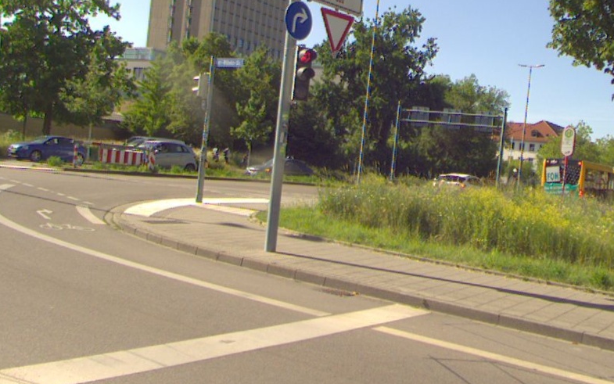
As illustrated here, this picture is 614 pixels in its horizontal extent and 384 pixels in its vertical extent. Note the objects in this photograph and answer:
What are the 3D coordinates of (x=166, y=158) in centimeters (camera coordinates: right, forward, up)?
(-665, 3737, 155)

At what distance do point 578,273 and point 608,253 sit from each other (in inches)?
44.2

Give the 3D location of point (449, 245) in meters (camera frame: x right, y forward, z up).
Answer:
(2.68, 14.33, -0.96)

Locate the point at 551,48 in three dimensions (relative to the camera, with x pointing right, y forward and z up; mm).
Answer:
(8536, 26316, 4820)

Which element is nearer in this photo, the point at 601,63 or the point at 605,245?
the point at 605,245

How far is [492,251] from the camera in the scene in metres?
13.9

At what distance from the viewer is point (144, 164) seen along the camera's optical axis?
33.3 metres

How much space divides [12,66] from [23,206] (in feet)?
128

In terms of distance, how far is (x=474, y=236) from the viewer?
14.2 m

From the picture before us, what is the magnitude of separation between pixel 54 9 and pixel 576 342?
54480 millimetres

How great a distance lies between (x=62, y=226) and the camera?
13.7m

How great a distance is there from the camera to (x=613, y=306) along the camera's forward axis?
10.4 m

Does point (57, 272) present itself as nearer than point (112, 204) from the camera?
Yes

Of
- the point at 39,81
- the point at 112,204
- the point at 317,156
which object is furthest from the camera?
the point at 317,156

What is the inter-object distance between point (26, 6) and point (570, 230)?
156 feet

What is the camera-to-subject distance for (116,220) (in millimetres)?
14954

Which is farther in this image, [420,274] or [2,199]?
[2,199]

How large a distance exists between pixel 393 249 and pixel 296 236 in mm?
2058

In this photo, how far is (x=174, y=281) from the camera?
952 centimetres

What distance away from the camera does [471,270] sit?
12.3 metres

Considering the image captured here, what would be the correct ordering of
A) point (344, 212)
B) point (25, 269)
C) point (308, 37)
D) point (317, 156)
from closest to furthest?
1. point (25, 269)
2. point (308, 37)
3. point (344, 212)
4. point (317, 156)

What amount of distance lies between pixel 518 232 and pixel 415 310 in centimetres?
508

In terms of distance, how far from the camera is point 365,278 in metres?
10.8
